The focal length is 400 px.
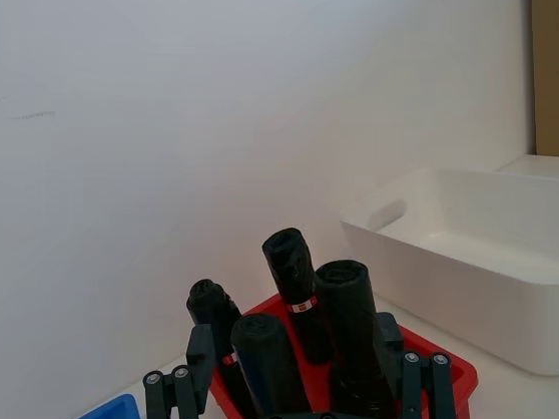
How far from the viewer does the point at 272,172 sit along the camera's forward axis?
1.828 feet

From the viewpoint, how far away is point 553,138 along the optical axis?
0.773 meters

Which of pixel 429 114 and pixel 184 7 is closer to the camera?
pixel 184 7

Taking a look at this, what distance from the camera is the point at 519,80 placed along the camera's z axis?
77.8 centimetres

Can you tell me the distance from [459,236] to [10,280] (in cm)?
59.4

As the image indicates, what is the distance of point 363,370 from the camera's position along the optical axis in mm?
337

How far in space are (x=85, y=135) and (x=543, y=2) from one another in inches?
31.56

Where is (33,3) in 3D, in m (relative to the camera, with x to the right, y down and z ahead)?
(-0.248, -0.207, 0.388)

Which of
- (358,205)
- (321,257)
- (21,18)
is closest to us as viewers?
(21,18)

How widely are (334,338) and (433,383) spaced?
193 mm

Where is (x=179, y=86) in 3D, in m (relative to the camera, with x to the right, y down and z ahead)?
(-0.120, -0.148, 0.473)

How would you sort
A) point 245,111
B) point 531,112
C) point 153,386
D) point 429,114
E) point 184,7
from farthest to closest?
point 531,112, point 429,114, point 245,111, point 184,7, point 153,386

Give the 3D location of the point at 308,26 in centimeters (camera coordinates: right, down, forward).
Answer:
(3.9, -25.2, 53.8)

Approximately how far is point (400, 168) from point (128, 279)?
0.460 m

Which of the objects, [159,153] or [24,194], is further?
[159,153]

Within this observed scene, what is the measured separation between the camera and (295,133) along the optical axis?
56.2 centimetres

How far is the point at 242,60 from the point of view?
504 millimetres

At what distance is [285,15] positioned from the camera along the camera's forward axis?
0.519 meters

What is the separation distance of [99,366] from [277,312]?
23.2 cm

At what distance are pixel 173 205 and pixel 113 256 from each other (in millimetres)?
93

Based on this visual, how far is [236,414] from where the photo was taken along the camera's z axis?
1.112 feet

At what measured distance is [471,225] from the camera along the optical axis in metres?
0.581
